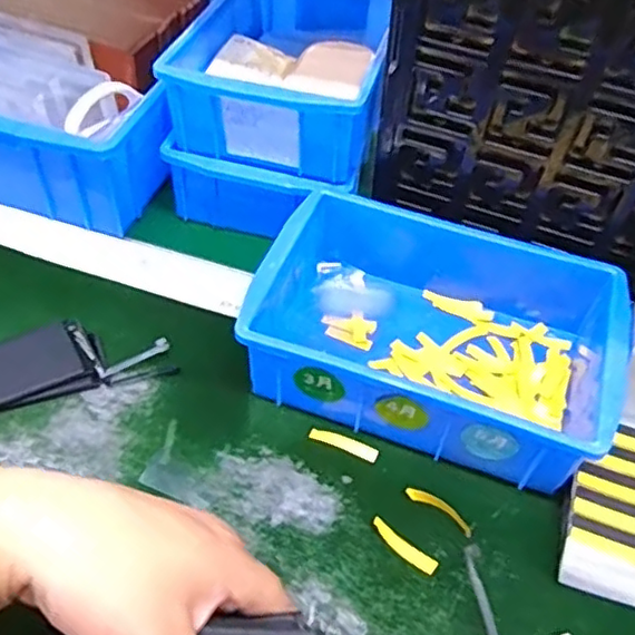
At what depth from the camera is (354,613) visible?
325mm

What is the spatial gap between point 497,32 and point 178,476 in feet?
0.913

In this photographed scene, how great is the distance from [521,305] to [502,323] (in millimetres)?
17

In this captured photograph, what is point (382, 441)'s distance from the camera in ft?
1.260

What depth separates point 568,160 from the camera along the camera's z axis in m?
0.376

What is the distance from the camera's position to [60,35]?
1.676 ft

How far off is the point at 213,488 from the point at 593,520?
7.73 inches

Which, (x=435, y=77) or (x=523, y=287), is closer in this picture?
(x=435, y=77)

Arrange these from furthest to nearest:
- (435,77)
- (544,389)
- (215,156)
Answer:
(215,156)
(544,389)
(435,77)

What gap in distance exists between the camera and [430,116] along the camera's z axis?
1.271 feet

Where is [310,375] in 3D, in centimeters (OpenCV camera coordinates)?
(-0.4, 3.2, 37.0)

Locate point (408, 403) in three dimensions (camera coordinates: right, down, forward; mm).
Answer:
(48, 45, 358)

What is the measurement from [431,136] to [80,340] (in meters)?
0.241

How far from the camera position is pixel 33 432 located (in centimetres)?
37.9

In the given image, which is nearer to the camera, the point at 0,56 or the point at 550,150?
the point at 550,150

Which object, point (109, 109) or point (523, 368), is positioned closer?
point (523, 368)

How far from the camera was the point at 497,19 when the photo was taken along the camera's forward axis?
12.82 inches

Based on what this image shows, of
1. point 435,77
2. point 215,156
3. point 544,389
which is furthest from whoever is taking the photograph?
point 215,156

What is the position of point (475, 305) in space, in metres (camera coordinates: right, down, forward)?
(0.103, -0.008, 0.446)

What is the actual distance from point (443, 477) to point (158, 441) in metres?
0.159

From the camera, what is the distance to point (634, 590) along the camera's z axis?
1.089 ft

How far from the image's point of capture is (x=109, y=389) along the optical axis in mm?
397

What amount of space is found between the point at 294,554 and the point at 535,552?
0.124 metres
